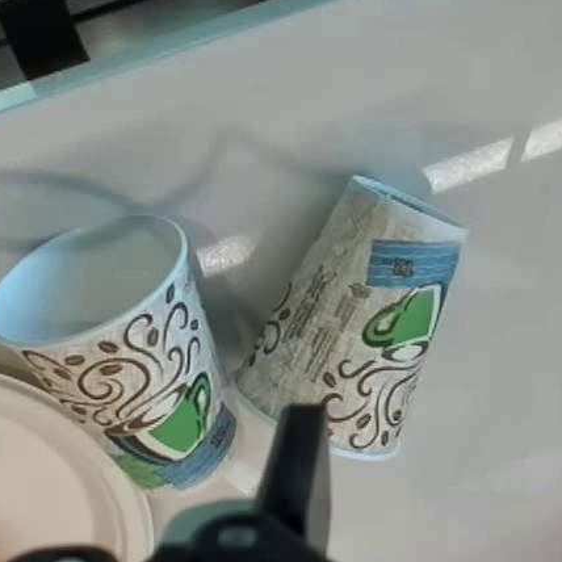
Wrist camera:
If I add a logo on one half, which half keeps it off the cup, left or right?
right

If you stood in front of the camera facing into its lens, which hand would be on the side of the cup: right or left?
right

